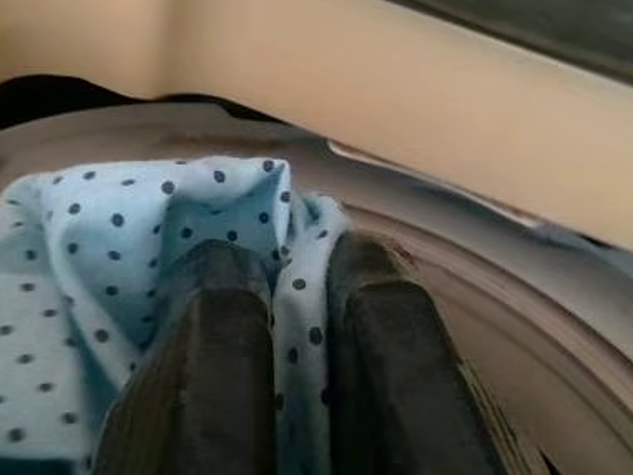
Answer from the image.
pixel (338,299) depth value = 3 inches
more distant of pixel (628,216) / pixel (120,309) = pixel (628,216)
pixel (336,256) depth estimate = 3 inches
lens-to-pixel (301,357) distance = 3 inches
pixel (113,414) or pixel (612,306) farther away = pixel (612,306)
